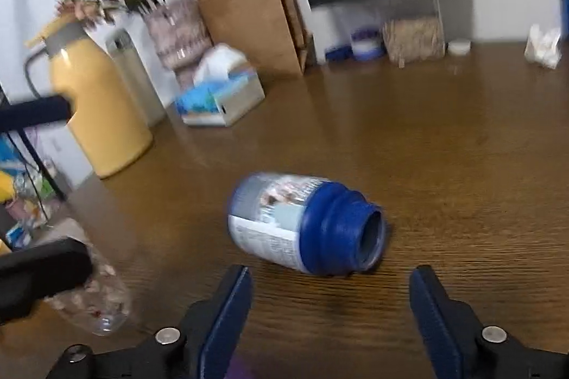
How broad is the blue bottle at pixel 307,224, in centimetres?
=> About 5.9cm.
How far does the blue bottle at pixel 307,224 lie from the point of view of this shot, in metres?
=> About 0.190m.
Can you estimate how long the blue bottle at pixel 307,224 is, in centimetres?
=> About 10.7cm.
